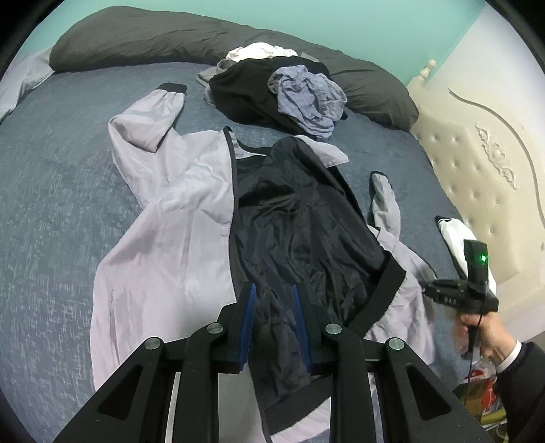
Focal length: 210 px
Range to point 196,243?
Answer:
Roughly 25.8cm.
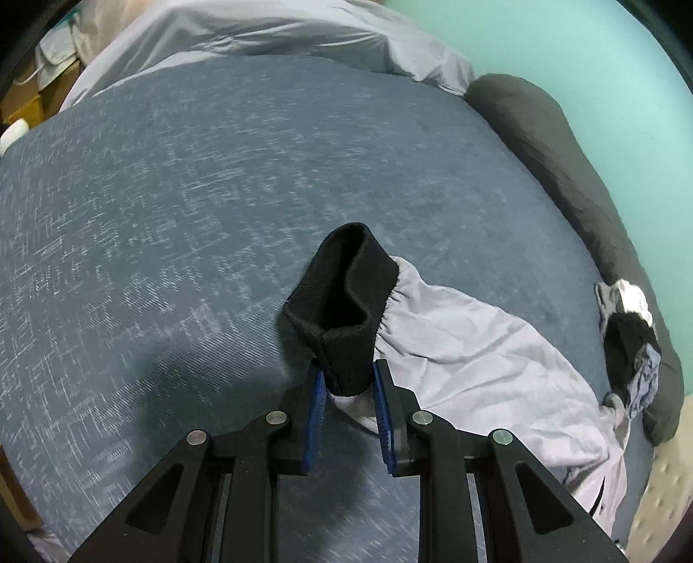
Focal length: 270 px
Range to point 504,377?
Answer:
Roughly 18.7cm.
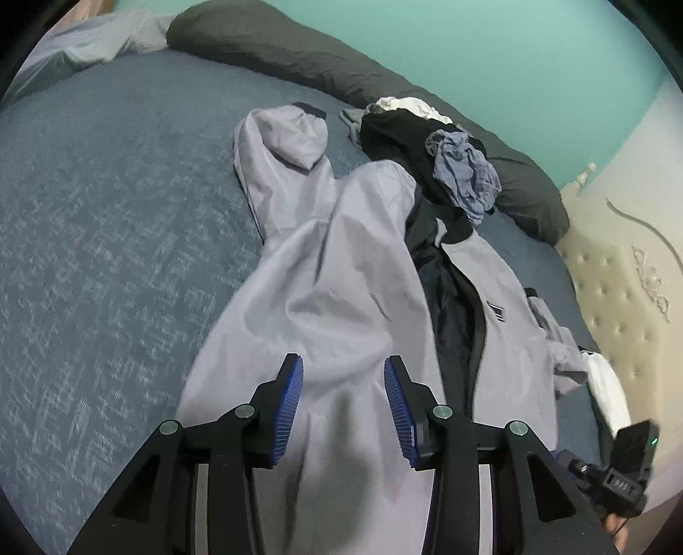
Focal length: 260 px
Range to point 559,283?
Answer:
Roughly 80.3cm.
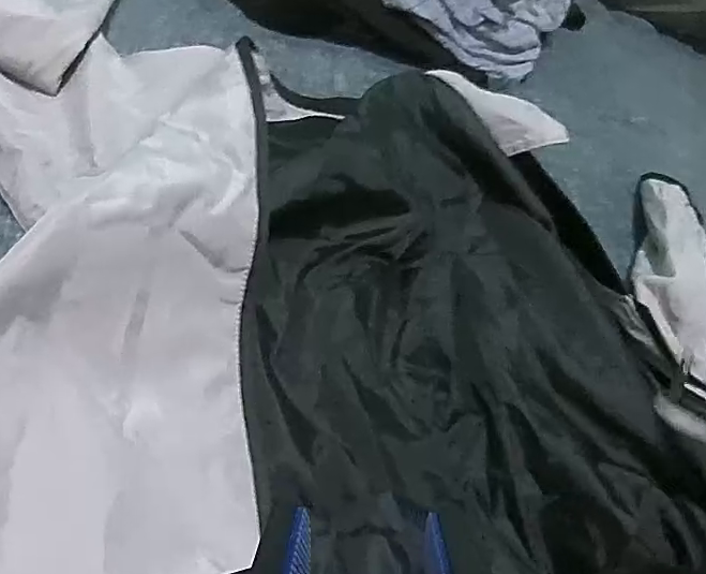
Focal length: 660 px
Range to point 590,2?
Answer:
Roughly 99.9cm.
